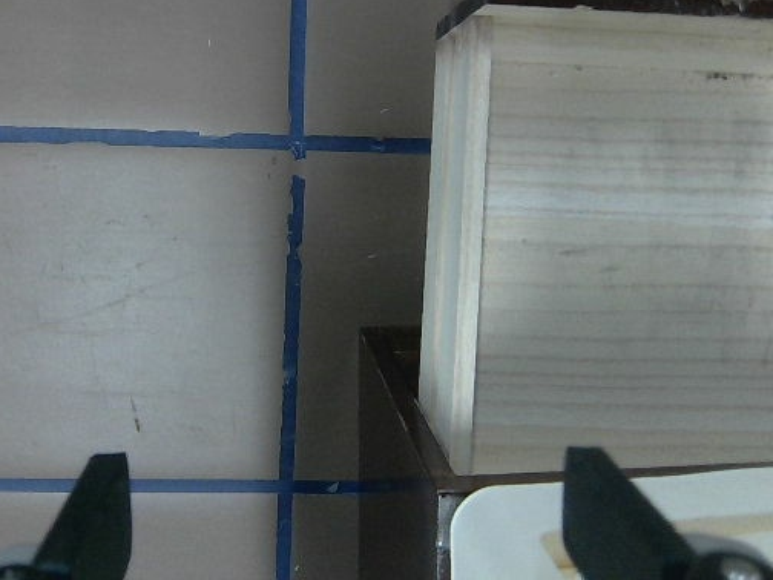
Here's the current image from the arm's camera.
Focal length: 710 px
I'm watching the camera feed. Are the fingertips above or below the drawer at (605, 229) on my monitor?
below
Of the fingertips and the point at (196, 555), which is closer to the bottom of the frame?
the point at (196, 555)
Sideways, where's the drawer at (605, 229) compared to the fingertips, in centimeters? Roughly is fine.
15 centimeters right
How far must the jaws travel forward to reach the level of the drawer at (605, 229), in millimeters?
202 millimeters
